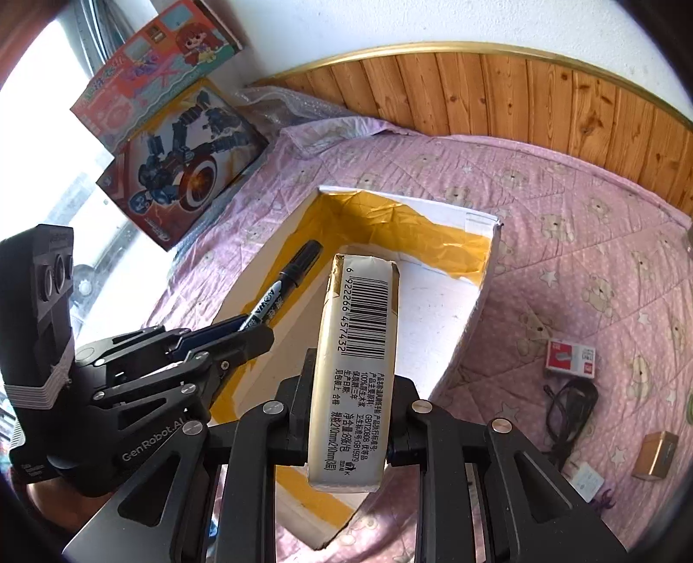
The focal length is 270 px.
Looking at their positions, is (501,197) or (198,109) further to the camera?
(198,109)

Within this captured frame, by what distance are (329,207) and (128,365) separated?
0.959ft

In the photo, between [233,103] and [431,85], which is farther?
[233,103]

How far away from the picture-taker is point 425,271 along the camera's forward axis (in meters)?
0.344

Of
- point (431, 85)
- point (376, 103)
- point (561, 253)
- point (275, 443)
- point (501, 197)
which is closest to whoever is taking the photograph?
point (275, 443)

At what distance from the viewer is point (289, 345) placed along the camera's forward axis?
352 millimetres

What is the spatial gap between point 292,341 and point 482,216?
277 millimetres

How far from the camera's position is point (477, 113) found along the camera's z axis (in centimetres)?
41.7

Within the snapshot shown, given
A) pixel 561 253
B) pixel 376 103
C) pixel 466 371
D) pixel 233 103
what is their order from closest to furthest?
pixel 466 371 → pixel 561 253 → pixel 376 103 → pixel 233 103

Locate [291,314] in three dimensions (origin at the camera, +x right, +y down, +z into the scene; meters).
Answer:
(-0.071, 0.037, 0.359)

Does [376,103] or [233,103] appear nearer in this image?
[376,103]

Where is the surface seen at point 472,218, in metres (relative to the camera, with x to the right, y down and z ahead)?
(0.122, -0.065, 0.225)

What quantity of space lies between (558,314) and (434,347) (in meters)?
0.167

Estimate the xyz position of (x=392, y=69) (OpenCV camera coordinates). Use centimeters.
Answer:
(10.7, -47.8, 43.3)

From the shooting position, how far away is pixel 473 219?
8.89 inches

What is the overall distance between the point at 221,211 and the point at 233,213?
52 millimetres

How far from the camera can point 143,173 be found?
1.725ft

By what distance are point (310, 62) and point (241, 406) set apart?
77.4 cm

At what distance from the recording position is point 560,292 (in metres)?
0.257

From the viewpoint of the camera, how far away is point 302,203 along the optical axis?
317 millimetres

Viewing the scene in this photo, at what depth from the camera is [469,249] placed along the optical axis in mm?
261

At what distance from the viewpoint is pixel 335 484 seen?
0.211ft

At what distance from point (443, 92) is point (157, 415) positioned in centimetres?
64.2
